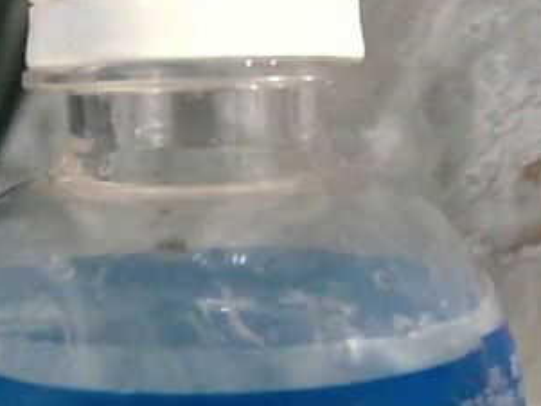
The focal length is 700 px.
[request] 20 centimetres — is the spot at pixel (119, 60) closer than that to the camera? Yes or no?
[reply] yes
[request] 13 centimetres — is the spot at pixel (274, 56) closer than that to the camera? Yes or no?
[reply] yes
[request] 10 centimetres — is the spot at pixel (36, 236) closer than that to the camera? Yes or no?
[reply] yes
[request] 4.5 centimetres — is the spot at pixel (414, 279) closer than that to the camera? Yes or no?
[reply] no
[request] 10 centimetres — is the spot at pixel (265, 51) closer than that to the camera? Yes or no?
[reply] yes
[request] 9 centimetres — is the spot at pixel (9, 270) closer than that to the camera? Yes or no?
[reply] yes
